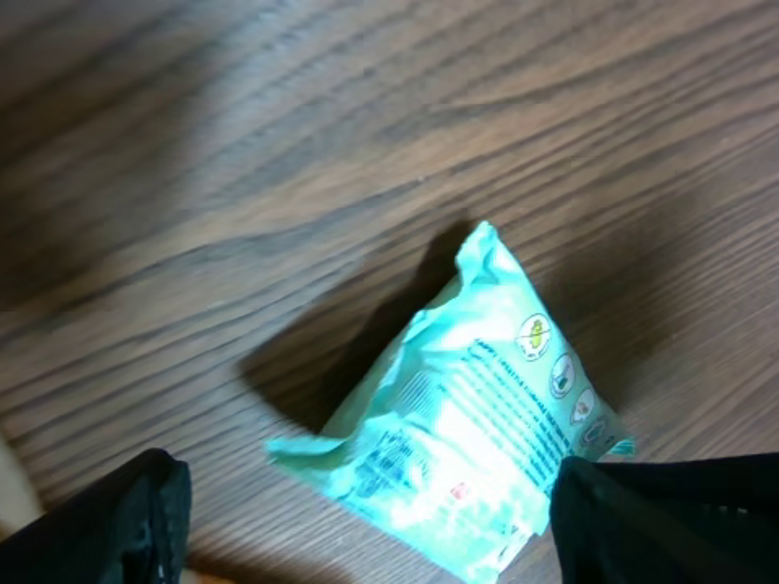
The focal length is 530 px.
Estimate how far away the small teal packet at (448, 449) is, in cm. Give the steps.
Physical span ~ 7.2 cm
Edge pixels: (376, 524), (561, 333)
Span in pixels = sqrt((561 - 376)**2 + (524 - 333)**2) = 266 px
Depth = focal length * physical span / span in pixels = 530 * 7.2 / 266 = 14.3 cm
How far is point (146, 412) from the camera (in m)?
0.130
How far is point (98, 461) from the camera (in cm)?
13.0
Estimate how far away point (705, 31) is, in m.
0.147
